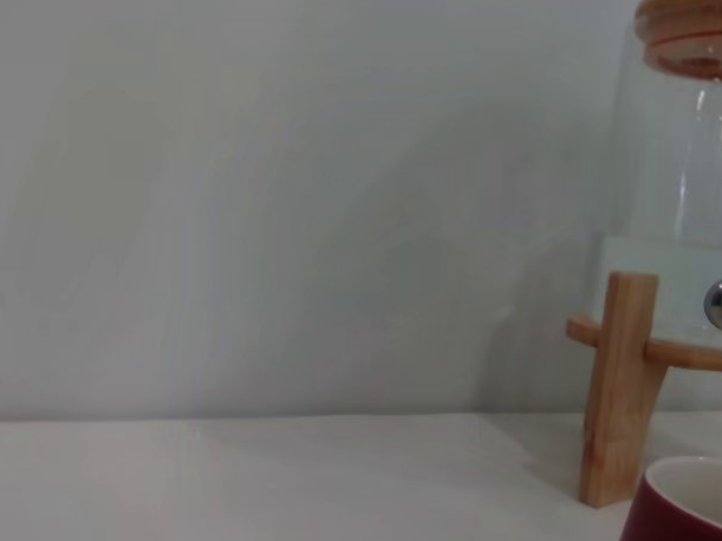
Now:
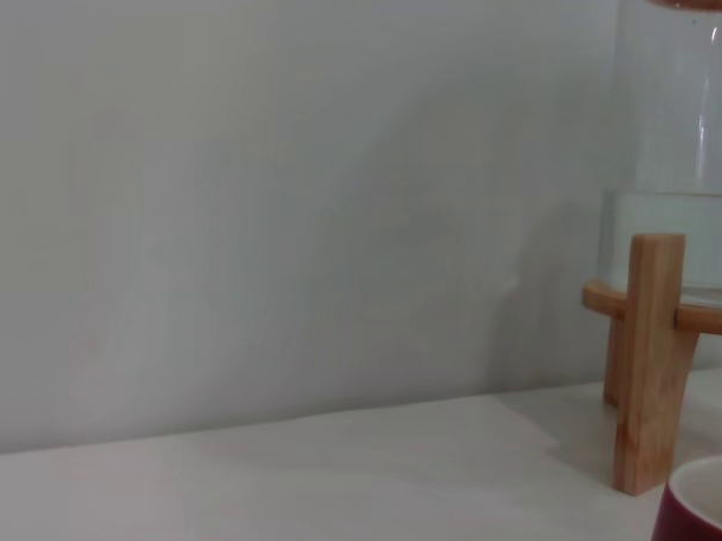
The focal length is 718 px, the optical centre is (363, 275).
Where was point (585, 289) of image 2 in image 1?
[569, 321]
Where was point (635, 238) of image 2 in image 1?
[611, 274]
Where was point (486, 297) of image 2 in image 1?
[480, 322]
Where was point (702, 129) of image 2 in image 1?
[684, 184]
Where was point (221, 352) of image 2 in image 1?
[233, 349]
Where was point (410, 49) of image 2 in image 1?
[429, 91]
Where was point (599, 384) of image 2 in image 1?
[582, 414]
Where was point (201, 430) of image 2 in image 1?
[208, 419]
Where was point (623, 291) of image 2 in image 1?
[599, 322]
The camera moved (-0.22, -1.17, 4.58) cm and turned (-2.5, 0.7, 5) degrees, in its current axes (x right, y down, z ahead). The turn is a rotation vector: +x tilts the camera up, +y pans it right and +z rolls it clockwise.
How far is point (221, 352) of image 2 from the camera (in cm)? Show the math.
Same point in image 1: (233, 349)
Lens distortion: small
Corrected for the turn = (233, 349) rotated by (2.5, -0.7, -5) degrees = (230, 329)
Shift in y = 329 − 352 = -23 px
Pixels from centre = 329 − 275 = 54 px
Depth = (focal length × move down − pixels from centre × move ahead) / shift = (718 × (-1.17) − 54 × 4.58) / (-23) = (-840.06 − 247.32) / (-23) = -1087.38 / (-23) = 47.3 cm
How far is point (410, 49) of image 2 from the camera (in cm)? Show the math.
Same point in image 1: (429, 91)
Lens distortion: small
Corrected for the turn = (429, 91) rotated by (2.5, -0.7, -5) degrees = (403, 53)
Shift in x = 403 − 410 = -7 px, too small to triangulate
Estimated depth ≈ 49.9 cm
